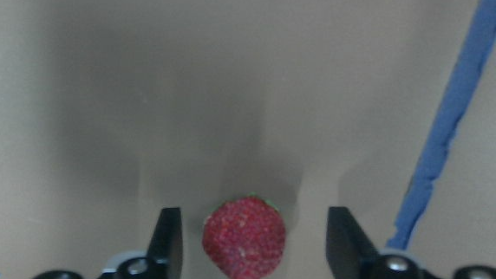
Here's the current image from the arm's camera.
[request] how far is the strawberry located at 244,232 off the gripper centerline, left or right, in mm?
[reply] Left 4 millimeters.
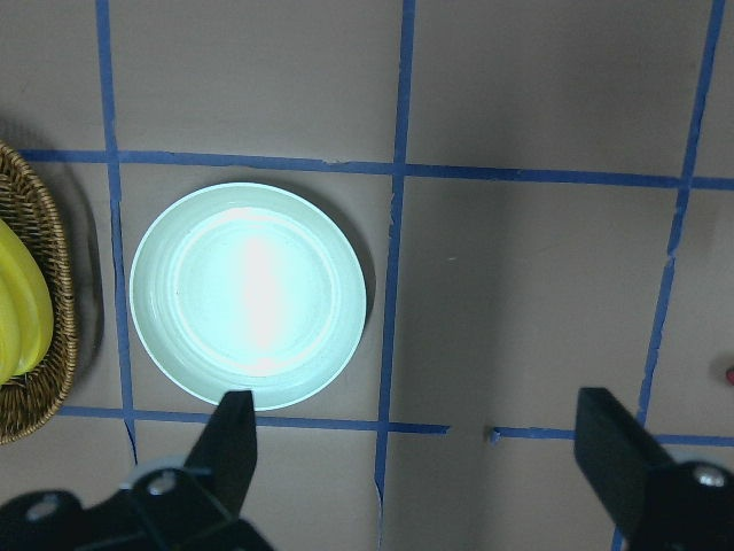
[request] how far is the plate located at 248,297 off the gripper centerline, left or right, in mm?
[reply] Left 130 millimeters.
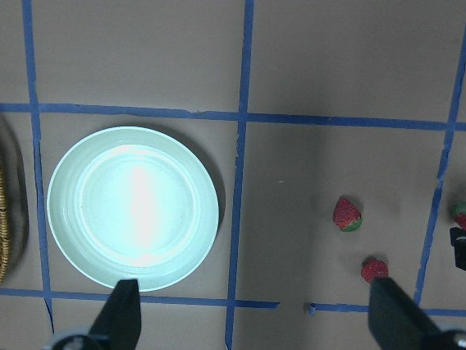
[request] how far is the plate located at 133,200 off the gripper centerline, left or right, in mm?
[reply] Left 129 millimeters.
